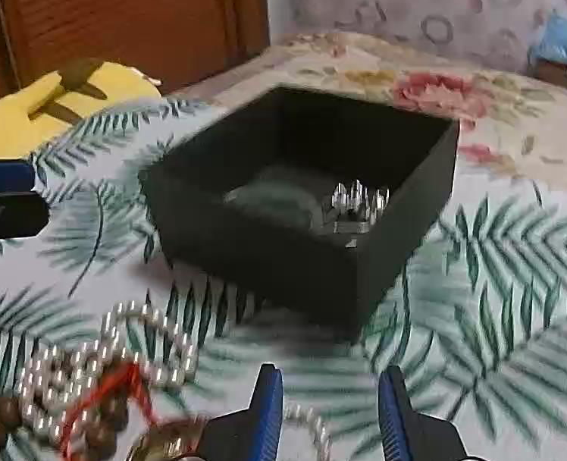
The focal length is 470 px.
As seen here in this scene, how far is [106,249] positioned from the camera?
11.07 inches

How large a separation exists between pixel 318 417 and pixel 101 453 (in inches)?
3.64

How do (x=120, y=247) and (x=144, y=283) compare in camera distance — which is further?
(x=120, y=247)

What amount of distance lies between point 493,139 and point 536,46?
1.136m

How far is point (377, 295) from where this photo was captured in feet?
0.692

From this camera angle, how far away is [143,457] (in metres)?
0.162

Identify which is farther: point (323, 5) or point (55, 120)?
point (323, 5)

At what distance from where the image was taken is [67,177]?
1.204 feet

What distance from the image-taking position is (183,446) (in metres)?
0.165

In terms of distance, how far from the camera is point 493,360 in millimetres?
187

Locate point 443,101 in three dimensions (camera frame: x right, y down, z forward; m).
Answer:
(0.394, -0.330, 1.092)

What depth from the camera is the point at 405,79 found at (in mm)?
1214

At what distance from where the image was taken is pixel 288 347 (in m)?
0.208

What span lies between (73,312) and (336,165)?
189mm

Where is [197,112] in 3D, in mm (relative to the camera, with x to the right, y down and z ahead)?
(-82, -111, 426)

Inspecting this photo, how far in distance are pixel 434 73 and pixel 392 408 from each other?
130.0 cm

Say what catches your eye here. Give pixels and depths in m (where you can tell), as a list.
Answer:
- gold ring (155, 449)
- yellow plush toy (61, 111): 0.698 m
- black open box (258, 255): 0.211 m
- red cord (91, 430)

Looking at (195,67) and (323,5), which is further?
(323,5)
